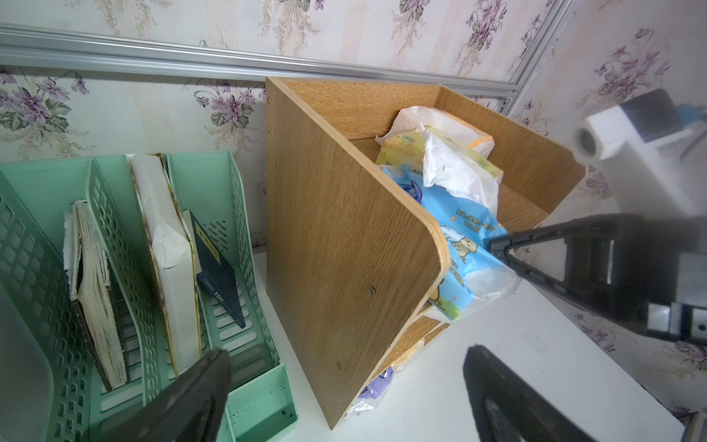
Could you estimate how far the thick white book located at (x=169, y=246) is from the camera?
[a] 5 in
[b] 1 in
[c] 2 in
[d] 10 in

d

